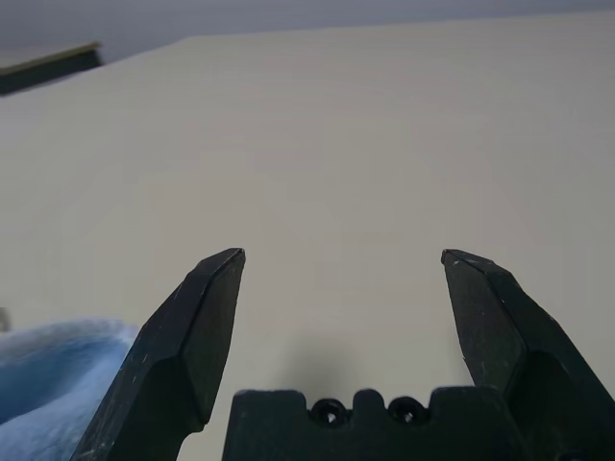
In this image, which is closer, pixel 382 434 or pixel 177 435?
pixel 382 434

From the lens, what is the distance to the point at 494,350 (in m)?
0.090

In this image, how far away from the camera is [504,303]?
0.288ft

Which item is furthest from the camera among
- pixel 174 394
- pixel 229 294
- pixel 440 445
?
pixel 229 294

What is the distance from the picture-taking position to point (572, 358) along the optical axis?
72mm

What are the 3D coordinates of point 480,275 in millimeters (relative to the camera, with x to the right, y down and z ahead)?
(46, 12, 99)

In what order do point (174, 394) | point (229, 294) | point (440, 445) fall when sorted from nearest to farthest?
point (440, 445) < point (174, 394) < point (229, 294)

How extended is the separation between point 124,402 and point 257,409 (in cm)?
2.4

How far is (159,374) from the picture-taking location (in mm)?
75

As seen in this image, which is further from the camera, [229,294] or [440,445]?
[229,294]

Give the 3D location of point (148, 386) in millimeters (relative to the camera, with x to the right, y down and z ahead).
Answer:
(-30, 30, 72)

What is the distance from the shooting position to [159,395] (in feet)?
0.245

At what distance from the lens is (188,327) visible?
0.268 ft

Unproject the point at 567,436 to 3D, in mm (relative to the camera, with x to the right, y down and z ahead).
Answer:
(49, 38, 70)

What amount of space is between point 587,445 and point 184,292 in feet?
0.279

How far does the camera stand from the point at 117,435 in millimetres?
62

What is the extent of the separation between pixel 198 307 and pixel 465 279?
0.074 metres

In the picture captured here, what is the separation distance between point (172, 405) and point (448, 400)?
55 mm

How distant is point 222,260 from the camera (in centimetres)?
10.9

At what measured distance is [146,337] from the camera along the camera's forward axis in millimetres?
79
